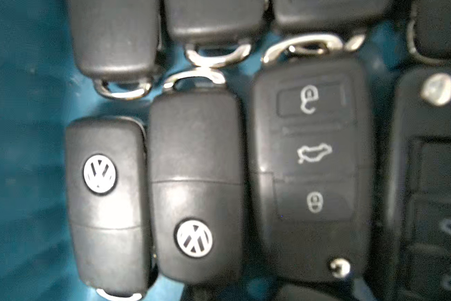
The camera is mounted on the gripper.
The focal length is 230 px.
The car key located at (x=105, y=163) lies at roughly 7.9cm from the camera.
The length of the car key located at (x=105, y=163) is about 6.3cm.
